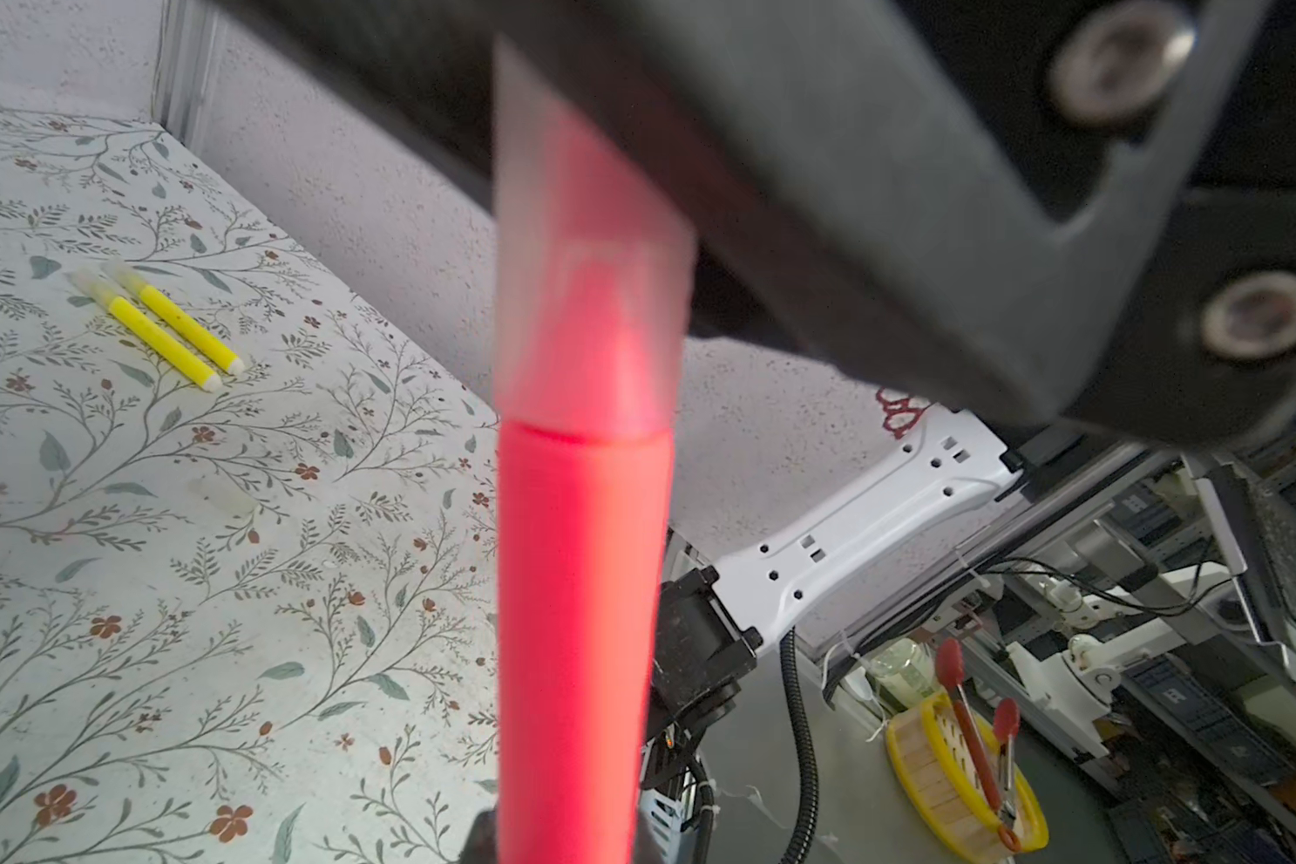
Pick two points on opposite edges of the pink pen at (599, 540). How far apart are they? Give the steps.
Real size ≈ 1.5 cm
Opposite edges: (499, 540), (663, 541)
Size in the image = √((663 - 499)² + (541 - 540)²) = 164 px
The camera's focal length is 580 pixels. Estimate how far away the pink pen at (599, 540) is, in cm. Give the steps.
Distance from the camera = focal length × real size / size in the image = 580 × 1.5 / 164 = 5.3 cm
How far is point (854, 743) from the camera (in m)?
0.662
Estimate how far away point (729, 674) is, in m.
0.372
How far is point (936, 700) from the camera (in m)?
0.698
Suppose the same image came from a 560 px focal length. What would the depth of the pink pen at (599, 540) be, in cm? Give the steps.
Distance from the camera = focal length × real size / size in the image = 560 × 1.5 / 164 = 5.1 cm
